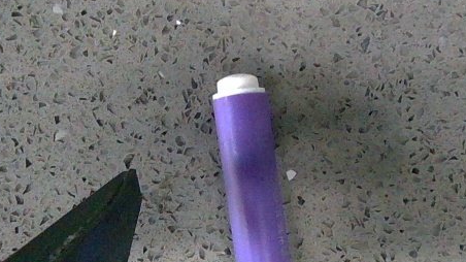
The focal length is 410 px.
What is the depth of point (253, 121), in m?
0.117
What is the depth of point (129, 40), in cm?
13.3
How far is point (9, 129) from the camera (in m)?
0.129
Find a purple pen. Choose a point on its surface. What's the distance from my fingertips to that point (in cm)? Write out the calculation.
Where the fingertips would meet: at (300, 188), depth: about 10.2 cm
Purple pen: at (254, 231), depth: about 11.5 cm
Ahead = object depth - fingertip depth = 11.5 - 10.2 = 1.3 cm
Right of the fingertips: about -1.2 cm
Down from the fingertips: about 1.5 cm
Distance = sqrt(ahead^2 + right^2 + down^2) = sqrt(1.3^2 + (-1.2)^2 + 1.5^2) = 2.3 cm
